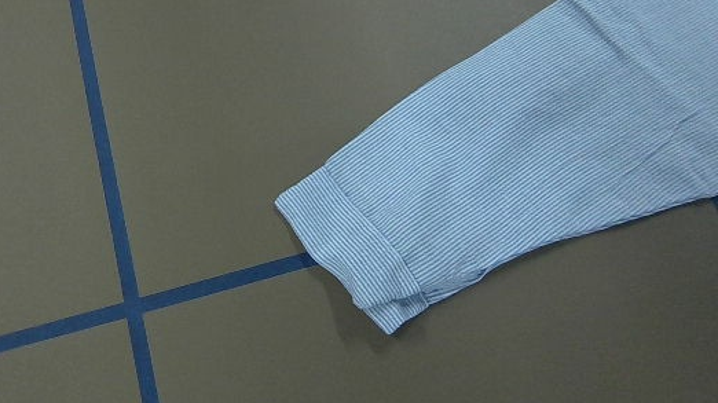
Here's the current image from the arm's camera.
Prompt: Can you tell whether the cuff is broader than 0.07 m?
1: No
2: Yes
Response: 1

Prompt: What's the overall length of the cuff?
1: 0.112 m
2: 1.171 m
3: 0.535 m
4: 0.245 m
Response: 1

